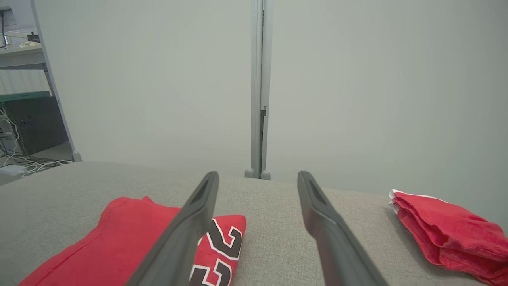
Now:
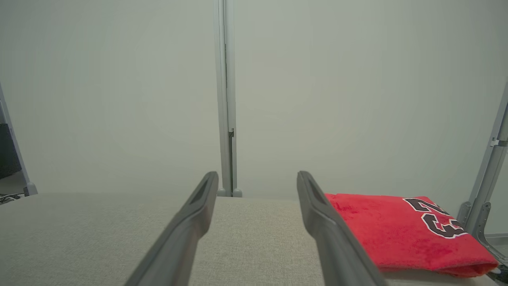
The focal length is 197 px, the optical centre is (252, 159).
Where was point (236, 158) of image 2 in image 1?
[267, 139]
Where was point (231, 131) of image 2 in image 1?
[263, 109]
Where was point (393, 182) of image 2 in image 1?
[446, 178]
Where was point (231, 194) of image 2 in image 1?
[260, 175]
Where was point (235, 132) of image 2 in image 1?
[267, 110]
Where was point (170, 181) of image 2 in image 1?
[199, 158]
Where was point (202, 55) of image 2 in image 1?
[237, 25]
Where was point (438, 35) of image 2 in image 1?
out of view
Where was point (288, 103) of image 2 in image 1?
[330, 80]
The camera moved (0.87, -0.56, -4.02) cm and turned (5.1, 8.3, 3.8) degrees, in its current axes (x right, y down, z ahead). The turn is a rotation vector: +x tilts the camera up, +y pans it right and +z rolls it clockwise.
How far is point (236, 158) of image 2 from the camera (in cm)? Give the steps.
Match in image 1: (267, 139)
Lens distortion: small
With the camera's turn undone = (267, 139) rotated by (-5.1, -8.3, -3.8) degrees = (238, 157)
Disparity in x = 238 − 236 = 2 px, too small to triangulate
Depth by eye ≈ 82.1 cm
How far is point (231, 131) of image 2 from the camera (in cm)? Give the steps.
Match in image 1: (263, 109)
Lens distortion: small
With the camera's turn undone = (263, 109) rotated by (-5.1, -8.3, -3.8) degrees = (232, 128)
Disparity in y = 128 − 131 = -3 px, too small to triangulate
Depth by eye ≈ 79.6 cm
